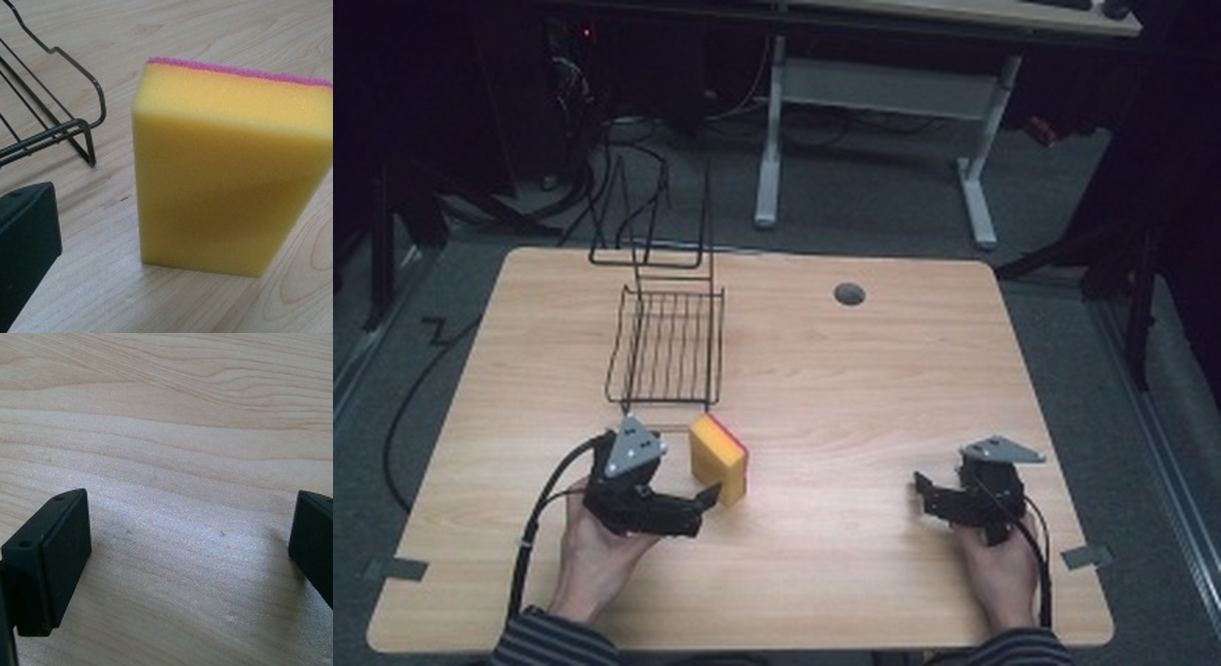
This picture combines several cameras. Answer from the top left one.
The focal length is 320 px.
Quick check: width of the sponge at (231, 164)?
6.7 cm
In this picture, how far from the camera is the sponge at (231, 164)?
11.1 cm
